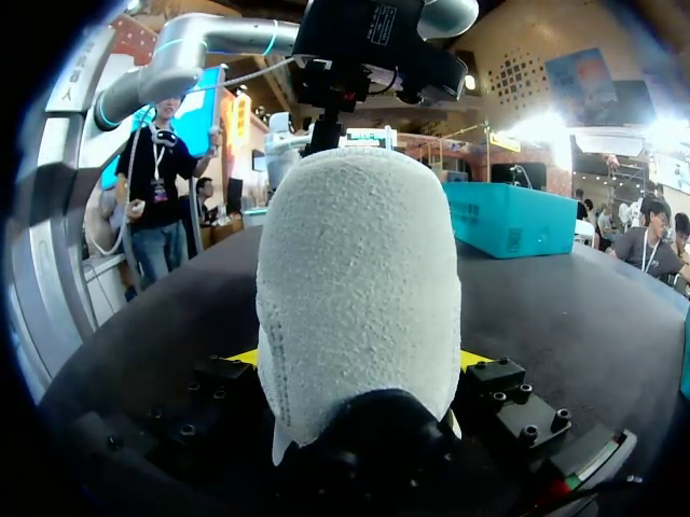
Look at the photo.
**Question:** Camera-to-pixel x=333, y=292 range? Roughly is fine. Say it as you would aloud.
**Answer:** Fifty-eight millimetres

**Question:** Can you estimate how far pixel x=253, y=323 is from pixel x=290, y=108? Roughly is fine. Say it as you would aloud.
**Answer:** Seven thousand two hundred twenty-six millimetres

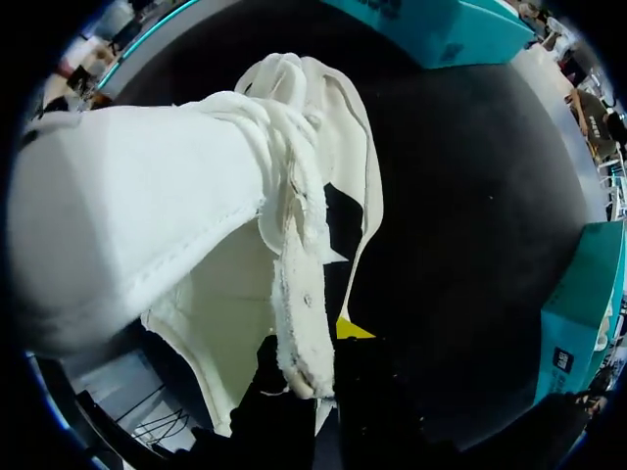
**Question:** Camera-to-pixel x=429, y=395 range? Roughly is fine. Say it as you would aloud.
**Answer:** One hundred ninety-six millimetres

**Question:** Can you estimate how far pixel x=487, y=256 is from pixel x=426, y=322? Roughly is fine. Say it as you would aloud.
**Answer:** One hundred ten millimetres

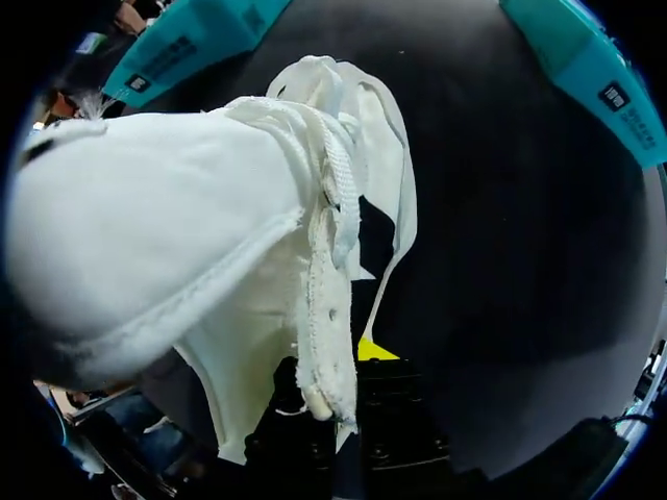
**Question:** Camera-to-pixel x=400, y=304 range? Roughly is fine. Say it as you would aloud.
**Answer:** One hundred sixty-three millimetres

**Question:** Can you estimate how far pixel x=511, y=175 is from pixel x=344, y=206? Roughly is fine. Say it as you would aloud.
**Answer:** One hundred sixty-eight millimetres

